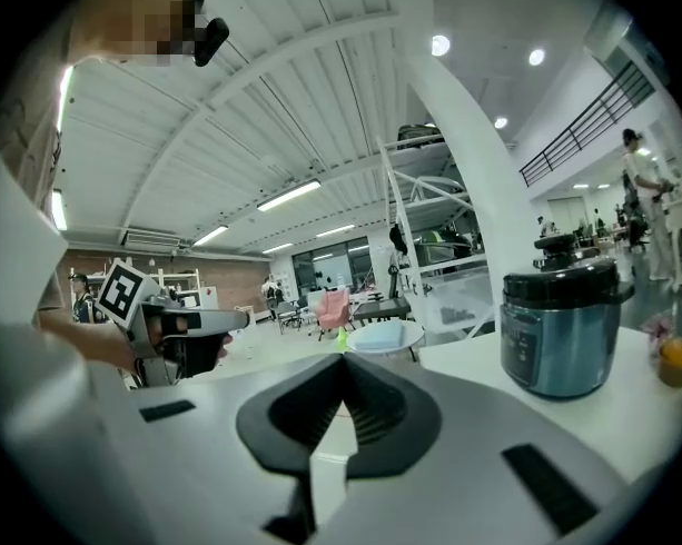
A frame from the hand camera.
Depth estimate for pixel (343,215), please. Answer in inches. Pixel (343,215) has a depth from the camera of 180.0 in.
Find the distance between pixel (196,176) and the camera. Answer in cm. Looking through the camera, pixel (196,176) is about 178.0 cm away.
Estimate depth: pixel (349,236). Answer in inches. Pixel (349,236) sits 197.5 in from the camera.
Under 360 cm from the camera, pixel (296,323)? No
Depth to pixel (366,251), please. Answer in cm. The camera is separated from pixel (366,251) by 495.9 cm.
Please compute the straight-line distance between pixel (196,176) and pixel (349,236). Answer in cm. Going straight from pixel (196,176) to pixel (349,236) covers 403.5 cm.
